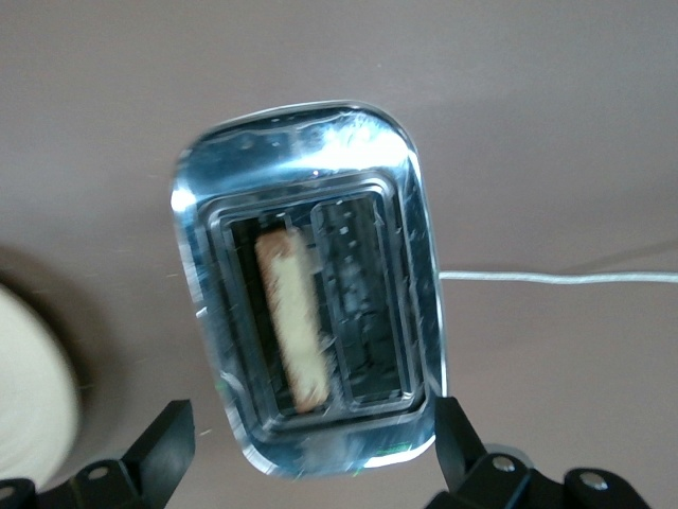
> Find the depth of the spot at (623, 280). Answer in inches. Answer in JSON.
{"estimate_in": 17.5}
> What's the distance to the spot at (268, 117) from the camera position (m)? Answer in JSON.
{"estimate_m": 0.232}
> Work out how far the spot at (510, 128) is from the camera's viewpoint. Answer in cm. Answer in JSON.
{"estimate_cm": 40.4}
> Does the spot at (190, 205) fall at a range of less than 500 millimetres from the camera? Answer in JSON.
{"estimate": true}
